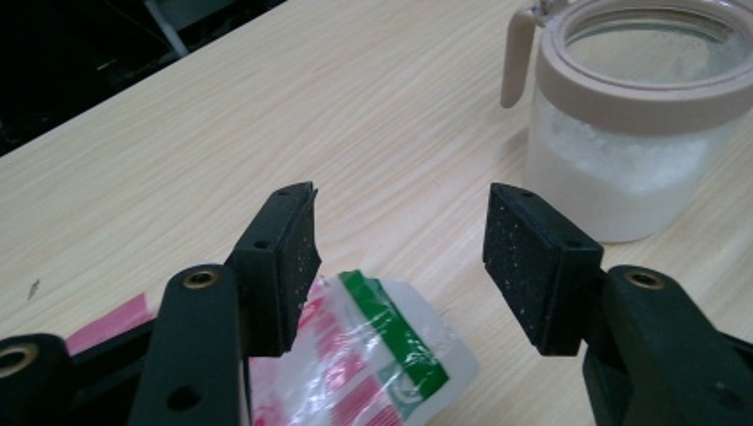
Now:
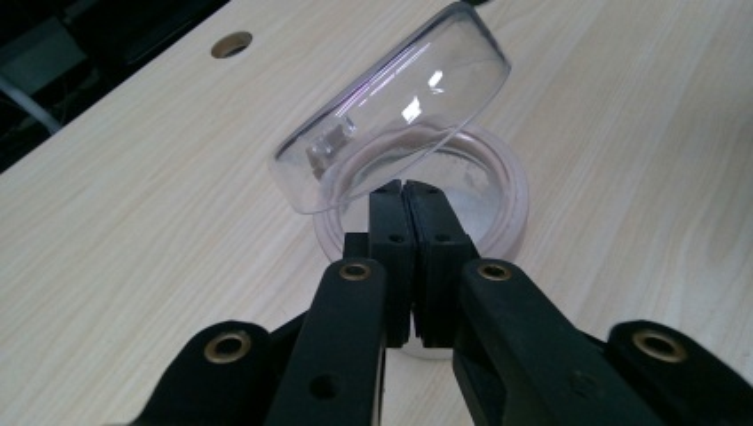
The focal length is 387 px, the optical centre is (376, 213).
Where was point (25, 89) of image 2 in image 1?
[176, 25]
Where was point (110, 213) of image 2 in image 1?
[277, 93]
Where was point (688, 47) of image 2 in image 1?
out of view
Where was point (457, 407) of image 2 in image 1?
hidden
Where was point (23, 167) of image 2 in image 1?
[203, 53]
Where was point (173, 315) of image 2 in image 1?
[331, 173]
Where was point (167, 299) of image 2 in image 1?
[326, 161]
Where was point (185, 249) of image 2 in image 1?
[344, 127]
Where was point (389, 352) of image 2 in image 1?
hidden
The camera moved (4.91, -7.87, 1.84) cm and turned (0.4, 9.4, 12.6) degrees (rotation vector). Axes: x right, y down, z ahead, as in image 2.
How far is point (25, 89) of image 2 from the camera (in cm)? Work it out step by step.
In image 1: (176, 25)
Lens distortion: small
With the camera's turn undone = (176, 25) rotated by (-0.4, -9.4, -12.6) degrees = (46, 67)
Shift in y = 67 - 89 = -22 px
Pixels from centre = 67 - 213 = -146 px
Depth = (focal length * move down - pixels from centre * move ahead) / shift = (387 * (-7.87) - (-146) * 1.84) / (-22) = (-3045.69 - (-268.64)) / (-22) = -2777.05 / (-22) = 126.2 cm
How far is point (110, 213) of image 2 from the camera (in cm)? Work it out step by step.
In image 1: (277, 93)
Lens distortion: small
With the camera's turn undone = (277, 93) rotated by (-0.4, -9.4, -12.6) degrees = (181, 122)
Shift in y = 122 - 213 = -91 px
Pixels from centre = 122 - 213 = -91 px
Depth = (focal length * move down - pixels from centre * move ahead) / shift = (387 * (-7.87) - (-91) * 1.84) / (-91) = (-3045.69 - (-167.44)) / (-91) = -2878.25 / (-91) = 31.6 cm
